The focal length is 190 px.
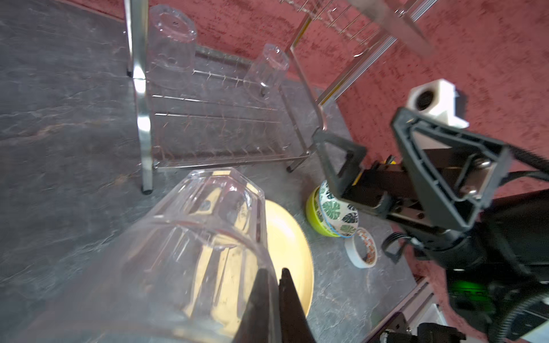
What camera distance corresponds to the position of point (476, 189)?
12.5cm

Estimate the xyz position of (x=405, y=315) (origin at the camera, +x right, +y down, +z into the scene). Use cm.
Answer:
(34.7, 35.3, 50.2)

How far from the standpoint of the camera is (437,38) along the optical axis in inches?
23.30

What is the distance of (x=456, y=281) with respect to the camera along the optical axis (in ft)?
0.684

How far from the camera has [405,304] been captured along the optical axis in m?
0.522

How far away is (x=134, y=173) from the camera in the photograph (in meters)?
0.311

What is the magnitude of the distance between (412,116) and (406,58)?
72.5 cm

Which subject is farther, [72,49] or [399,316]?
[399,316]

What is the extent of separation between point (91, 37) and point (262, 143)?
0.384 meters

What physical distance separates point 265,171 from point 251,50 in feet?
1.241

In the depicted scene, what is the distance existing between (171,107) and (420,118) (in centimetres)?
41.4

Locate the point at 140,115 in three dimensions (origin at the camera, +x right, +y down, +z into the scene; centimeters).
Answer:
(-14.4, -5.6, 21.1)

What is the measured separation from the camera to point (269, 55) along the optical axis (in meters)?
0.411

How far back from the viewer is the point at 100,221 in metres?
0.264

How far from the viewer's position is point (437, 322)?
56.0cm

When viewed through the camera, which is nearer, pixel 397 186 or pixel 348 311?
pixel 397 186

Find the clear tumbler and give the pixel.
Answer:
(193, 237)

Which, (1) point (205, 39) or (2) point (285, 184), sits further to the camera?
(1) point (205, 39)
